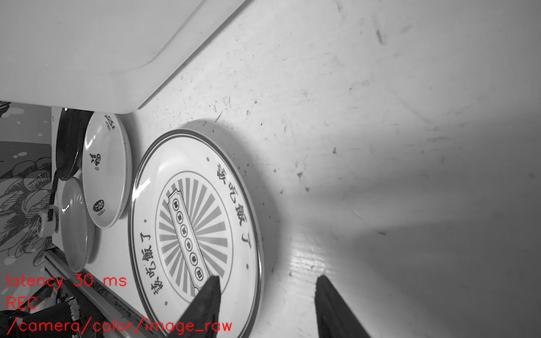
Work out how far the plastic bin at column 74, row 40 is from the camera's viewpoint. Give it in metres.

0.126

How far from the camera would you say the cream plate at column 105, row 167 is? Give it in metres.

0.294

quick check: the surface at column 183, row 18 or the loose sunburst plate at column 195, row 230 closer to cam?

surface at column 183, row 18

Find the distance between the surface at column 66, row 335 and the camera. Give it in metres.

0.321

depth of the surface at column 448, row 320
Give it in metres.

0.089

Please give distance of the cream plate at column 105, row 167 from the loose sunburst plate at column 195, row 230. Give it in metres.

0.219

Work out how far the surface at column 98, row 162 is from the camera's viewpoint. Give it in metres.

0.304

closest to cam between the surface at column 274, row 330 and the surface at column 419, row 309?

surface at column 419, row 309

